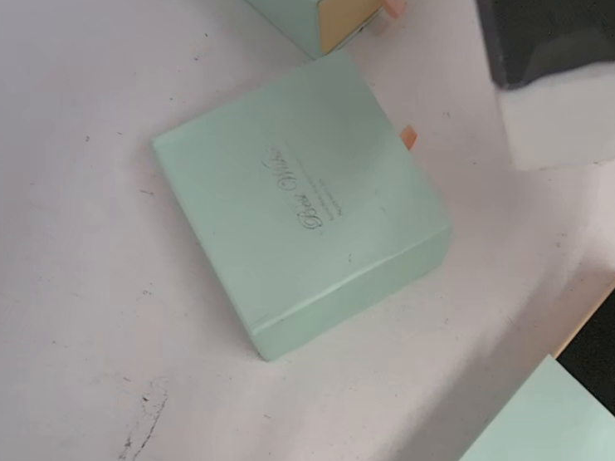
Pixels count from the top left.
Q: Guess how far the mint box at (312, 206) is from the lens.
A: about 0.216 metres
Q: gripper aperture needed for the mint box at (312, 206)?
A: about 0.088 metres
